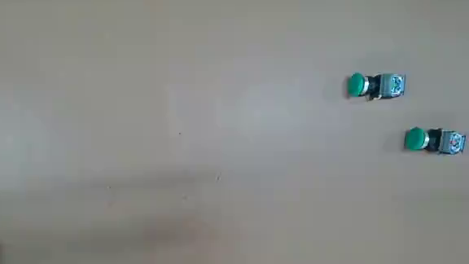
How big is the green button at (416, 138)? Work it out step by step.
Real size ≈ 3.7 cm
Edge pixels: (416, 127), (416, 149)
Size in pixels = 149 − 127 = 22 px
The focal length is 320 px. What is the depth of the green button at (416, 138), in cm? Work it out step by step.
Distance = focal length × real size / size in pixels = 320 × 3.7 / 22 = 53.8 cm
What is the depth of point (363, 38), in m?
0.517
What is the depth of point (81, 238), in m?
0.569
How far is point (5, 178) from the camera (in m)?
0.560
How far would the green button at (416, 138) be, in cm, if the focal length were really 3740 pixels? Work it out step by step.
Distance = focal length × real size / size in pixels = 3740 × 3.7 / 22 = 629.0 cm
